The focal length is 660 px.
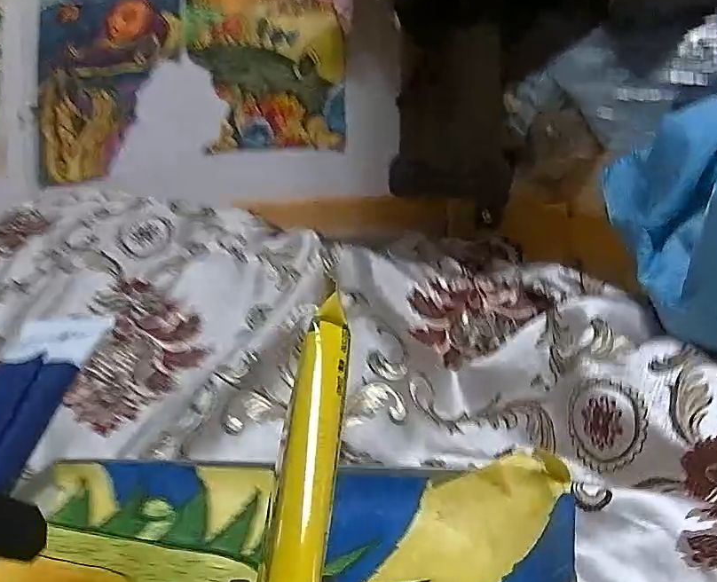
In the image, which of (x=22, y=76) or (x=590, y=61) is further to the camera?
(x=22, y=76)

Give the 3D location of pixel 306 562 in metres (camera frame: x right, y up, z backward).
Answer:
(-0.009, -0.052, -0.119)

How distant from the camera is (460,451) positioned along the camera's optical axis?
51.1 centimetres

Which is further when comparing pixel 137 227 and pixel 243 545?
pixel 137 227

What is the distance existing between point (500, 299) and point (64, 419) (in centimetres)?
45.0

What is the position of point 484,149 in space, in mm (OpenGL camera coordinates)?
(148, 169, -760)

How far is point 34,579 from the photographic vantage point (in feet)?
1.106

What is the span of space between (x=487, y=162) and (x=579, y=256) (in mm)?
151

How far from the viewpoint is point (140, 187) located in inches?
41.75

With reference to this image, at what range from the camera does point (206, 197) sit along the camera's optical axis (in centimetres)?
108.0

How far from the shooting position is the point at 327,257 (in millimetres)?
656

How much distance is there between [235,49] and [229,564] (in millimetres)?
909

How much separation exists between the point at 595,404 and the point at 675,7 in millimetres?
492

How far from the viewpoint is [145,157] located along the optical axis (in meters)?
1.056

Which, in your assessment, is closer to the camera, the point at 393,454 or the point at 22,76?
the point at 393,454

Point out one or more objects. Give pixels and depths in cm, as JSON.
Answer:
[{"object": "yellow snack packet", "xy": [308, 500], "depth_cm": 13.1}, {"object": "blue packet", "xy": [9, 428], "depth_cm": 19.3}]

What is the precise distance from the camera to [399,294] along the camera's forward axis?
670 mm

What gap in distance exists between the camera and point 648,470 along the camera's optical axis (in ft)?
1.190
